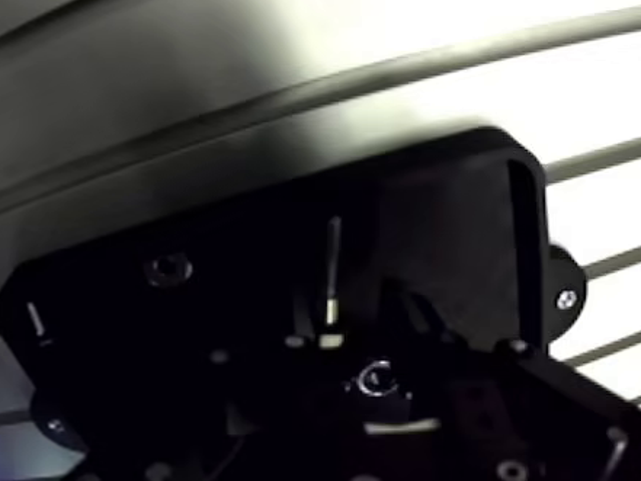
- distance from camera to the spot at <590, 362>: 0.24 m
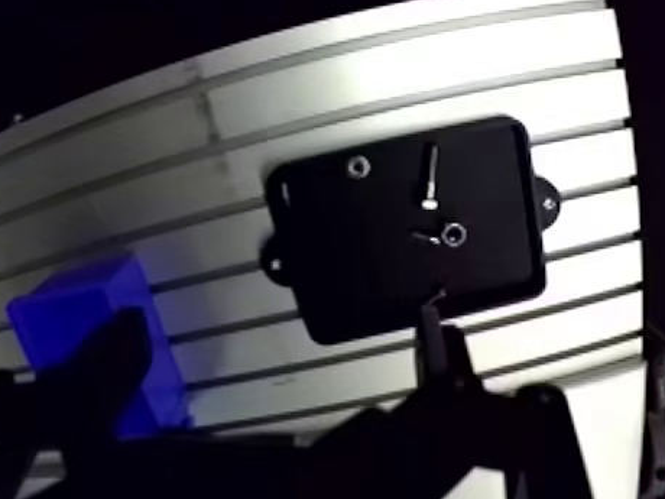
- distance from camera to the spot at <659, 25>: 1.19 m
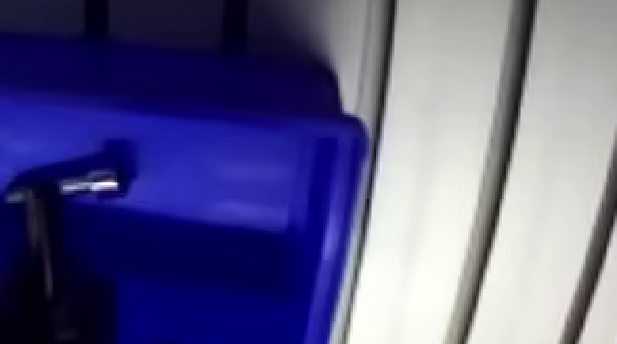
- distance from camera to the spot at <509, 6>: 0.25 m
